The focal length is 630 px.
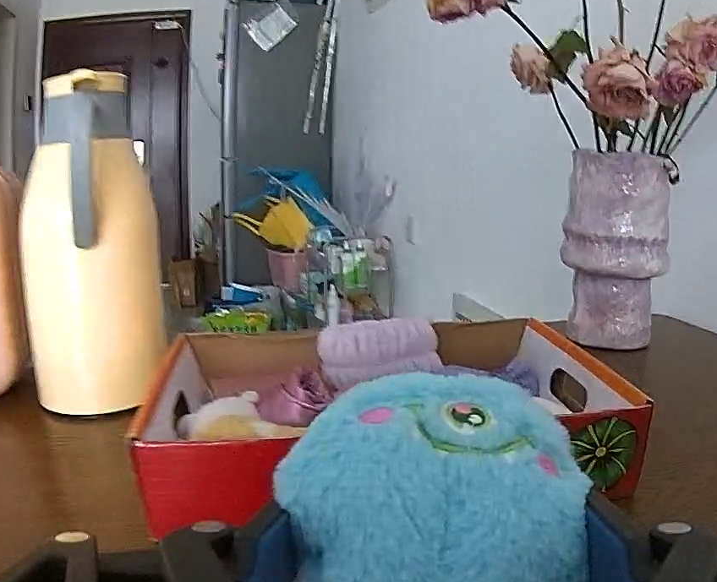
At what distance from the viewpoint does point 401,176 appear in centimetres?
214.3

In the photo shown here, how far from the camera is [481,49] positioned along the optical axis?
150.8 cm

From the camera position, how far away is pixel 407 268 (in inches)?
82.87

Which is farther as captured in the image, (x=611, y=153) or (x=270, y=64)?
(x=270, y=64)

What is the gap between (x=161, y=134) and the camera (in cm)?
446.2

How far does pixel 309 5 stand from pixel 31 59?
2413mm

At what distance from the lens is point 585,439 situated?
361 millimetres

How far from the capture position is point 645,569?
9.1 centimetres

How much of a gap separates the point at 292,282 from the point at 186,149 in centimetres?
231.7

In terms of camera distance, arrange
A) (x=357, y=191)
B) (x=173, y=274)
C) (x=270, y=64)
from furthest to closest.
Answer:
1. (x=173, y=274)
2. (x=270, y=64)
3. (x=357, y=191)

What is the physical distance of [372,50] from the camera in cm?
241.5

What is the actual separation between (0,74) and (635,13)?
12.813ft

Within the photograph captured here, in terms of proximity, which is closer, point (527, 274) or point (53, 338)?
point (53, 338)

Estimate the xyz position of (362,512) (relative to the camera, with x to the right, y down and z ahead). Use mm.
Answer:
(0, 43, 118)

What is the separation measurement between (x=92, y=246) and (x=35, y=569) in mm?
459

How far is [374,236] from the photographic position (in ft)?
8.080

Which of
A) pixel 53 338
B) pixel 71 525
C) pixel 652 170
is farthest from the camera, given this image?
pixel 652 170

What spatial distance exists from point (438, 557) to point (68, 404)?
50.5cm

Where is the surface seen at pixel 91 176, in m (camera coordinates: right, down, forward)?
(-0.214, -0.093, 0.467)

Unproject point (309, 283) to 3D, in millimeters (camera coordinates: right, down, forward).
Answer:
(-195, -31, 2485)

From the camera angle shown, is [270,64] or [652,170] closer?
[652,170]

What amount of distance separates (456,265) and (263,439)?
1438mm

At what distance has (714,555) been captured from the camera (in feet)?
0.267
